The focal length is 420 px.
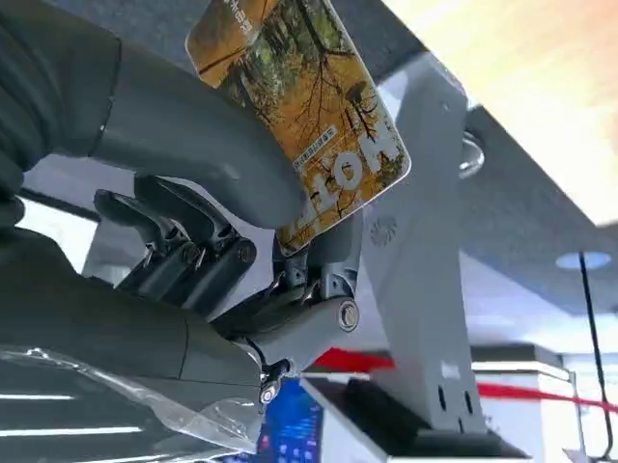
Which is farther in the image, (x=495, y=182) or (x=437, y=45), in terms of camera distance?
(x=495, y=182)

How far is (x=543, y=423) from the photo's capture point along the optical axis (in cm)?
407.2

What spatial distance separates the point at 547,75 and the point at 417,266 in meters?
0.74

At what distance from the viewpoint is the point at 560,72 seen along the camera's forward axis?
0.913 feet

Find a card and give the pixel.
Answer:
(304, 115)

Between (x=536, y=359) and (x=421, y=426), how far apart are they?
432.9 cm

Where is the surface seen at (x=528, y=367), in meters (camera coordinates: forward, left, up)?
(4.411, -2.338, -1.447)

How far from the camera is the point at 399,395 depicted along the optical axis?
0.90 m

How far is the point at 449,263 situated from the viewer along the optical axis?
1078 mm

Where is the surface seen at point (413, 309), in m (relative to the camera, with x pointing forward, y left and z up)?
(0.938, -0.235, -0.175)

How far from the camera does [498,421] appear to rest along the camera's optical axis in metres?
4.37

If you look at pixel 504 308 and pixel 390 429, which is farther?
pixel 504 308

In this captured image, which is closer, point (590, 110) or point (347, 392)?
point (590, 110)

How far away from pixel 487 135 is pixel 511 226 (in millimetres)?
779

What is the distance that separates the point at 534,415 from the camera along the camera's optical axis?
4.15 m

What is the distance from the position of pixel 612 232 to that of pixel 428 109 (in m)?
1.54

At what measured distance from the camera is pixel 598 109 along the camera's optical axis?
30.3 cm

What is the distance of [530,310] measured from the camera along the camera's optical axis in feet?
10.85
